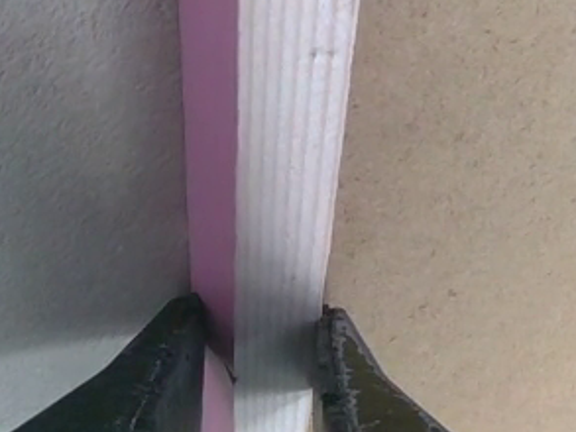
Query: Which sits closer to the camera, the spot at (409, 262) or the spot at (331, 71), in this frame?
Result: the spot at (331, 71)
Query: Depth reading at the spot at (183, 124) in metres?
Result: about 0.116 metres
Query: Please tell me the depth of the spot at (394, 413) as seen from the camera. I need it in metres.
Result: about 0.094 metres
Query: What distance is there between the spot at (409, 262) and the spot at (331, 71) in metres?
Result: about 0.059 metres
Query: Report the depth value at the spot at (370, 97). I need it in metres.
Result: about 0.120 metres
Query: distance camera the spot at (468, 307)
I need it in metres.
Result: about 0.175 metres
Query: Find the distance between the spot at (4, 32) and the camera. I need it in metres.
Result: about 0.096 metres
